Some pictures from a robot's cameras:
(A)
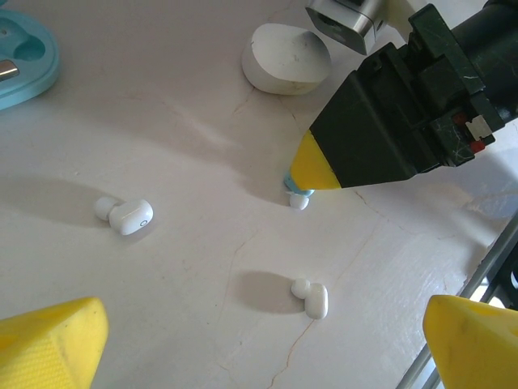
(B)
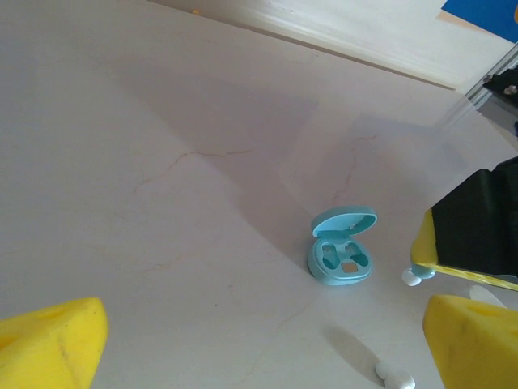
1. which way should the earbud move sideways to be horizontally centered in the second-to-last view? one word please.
right
